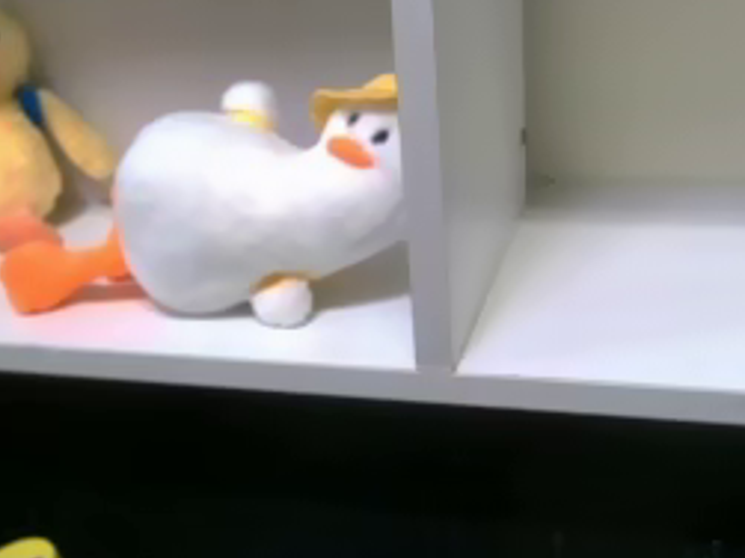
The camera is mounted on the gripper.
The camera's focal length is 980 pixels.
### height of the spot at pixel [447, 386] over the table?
It's 8.1 centimeters up.

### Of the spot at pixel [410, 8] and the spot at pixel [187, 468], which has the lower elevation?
The spot at pixel [187, 468] is lower.

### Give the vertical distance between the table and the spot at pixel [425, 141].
Its height is 16.5 centimeters.

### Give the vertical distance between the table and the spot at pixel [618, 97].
It's 12.4 centimeters up.

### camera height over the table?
The camera is at 25.0 centimeters.

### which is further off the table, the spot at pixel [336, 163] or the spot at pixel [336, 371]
The spot at pixel [336, 163] is higher.

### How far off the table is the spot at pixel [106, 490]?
It's 0.0 centimeters up.

